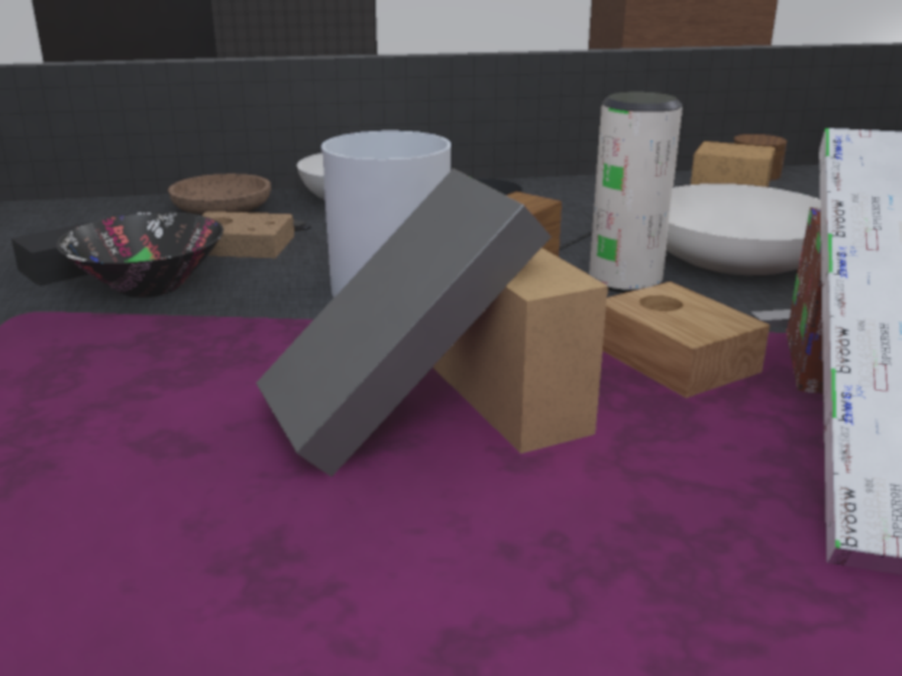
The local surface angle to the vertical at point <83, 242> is 39°.
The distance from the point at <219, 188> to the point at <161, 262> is 28.6 cm.
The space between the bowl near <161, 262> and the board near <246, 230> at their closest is 2.9 cm.
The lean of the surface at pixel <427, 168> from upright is 0°.
